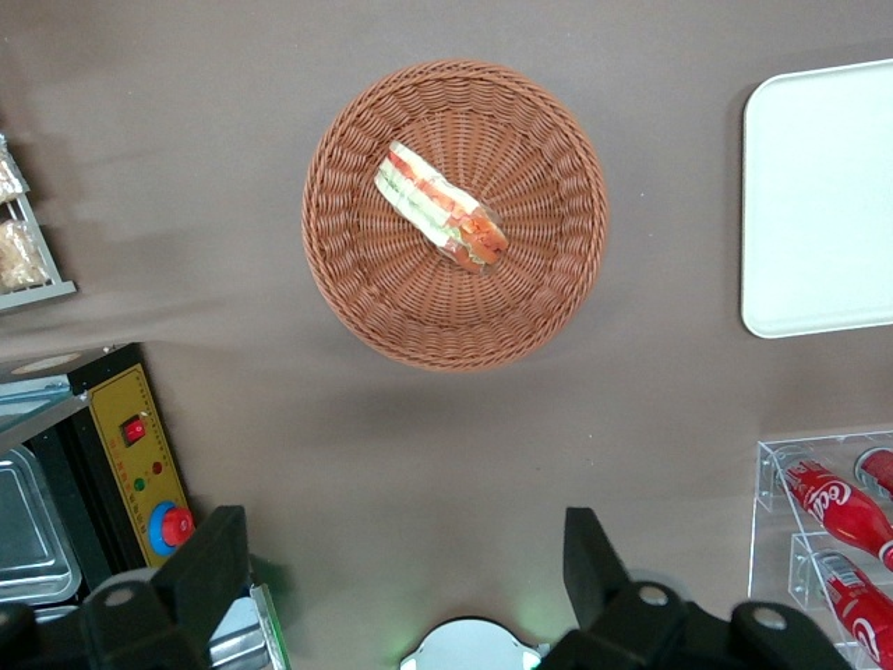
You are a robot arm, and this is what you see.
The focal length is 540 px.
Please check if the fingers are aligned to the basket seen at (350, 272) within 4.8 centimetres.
no
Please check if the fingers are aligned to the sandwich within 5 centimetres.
no
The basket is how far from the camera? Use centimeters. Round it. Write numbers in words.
fifty-six centimetres
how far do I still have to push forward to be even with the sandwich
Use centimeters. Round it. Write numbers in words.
thirty-one centimetres
